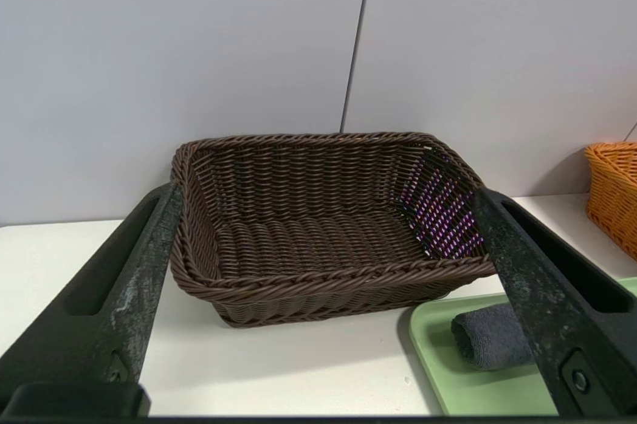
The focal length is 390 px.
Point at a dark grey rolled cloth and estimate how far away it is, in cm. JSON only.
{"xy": [490, 335], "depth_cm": 31.9}
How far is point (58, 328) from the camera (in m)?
0.069
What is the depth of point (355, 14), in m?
0.358
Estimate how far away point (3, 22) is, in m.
0.311
